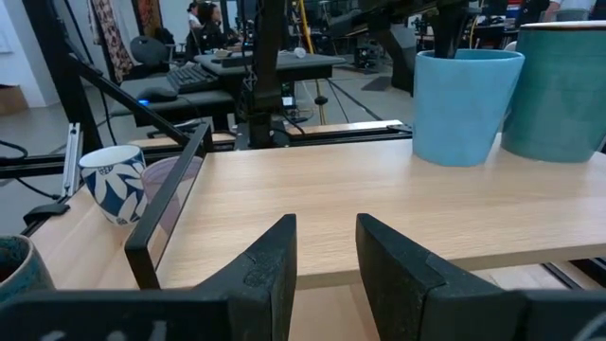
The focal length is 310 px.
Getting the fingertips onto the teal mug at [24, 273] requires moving 9.0 inches to the left, 4.0 inches down and 3.9 inches forward.
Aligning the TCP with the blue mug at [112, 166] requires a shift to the left.
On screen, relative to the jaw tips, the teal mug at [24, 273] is lower.
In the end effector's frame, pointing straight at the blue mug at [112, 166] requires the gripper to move down.
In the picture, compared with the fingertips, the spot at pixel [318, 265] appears lower.
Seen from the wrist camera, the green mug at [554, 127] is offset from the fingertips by 8.9 inches to the right.
